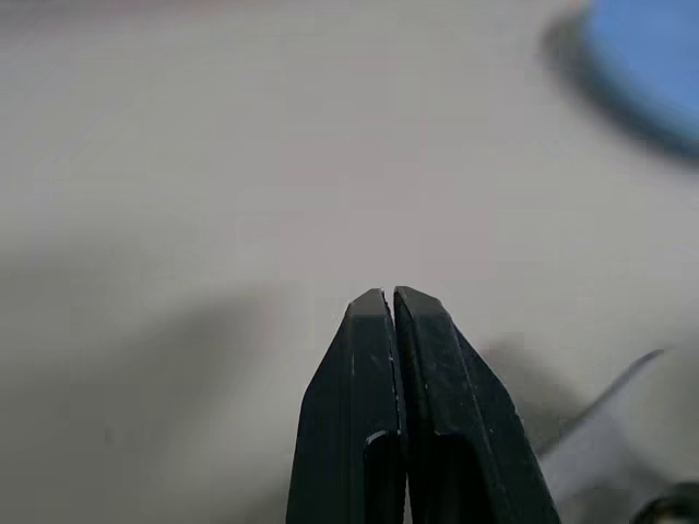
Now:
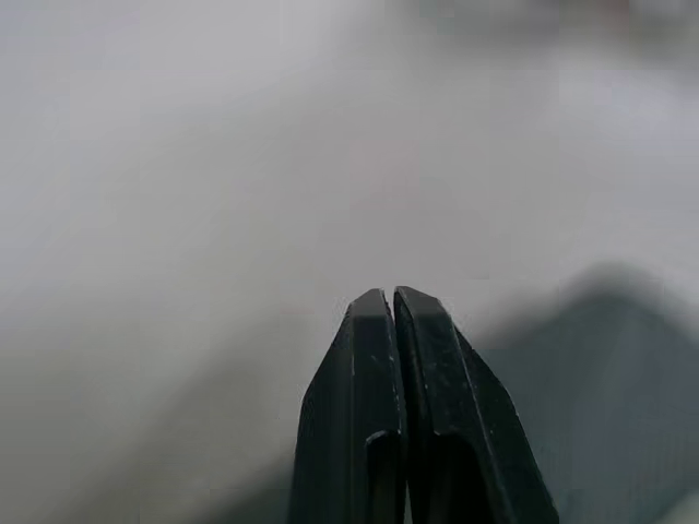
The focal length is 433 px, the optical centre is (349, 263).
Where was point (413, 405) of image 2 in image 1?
on the gripper
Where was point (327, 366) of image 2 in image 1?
on the gripper
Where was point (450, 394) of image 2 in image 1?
on the gripper
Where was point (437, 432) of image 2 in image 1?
on the gripper
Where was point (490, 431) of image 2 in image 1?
on the gripper
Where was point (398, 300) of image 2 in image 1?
on the gripper
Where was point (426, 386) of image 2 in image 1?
on the gripper
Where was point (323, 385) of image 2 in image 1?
on the gripper
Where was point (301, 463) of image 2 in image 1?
on the gripper
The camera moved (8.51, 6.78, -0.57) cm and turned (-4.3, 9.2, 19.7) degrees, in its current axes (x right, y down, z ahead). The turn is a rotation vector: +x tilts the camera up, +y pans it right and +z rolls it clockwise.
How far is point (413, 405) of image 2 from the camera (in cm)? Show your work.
In image 1: it moves with the camera, so can't triangulate
Estimated depth ≈ 6.4 cm
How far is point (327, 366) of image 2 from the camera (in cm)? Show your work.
In image 1: it moves with the camera, so can't triangulate
Estimated depth ≈ 6.9 cm
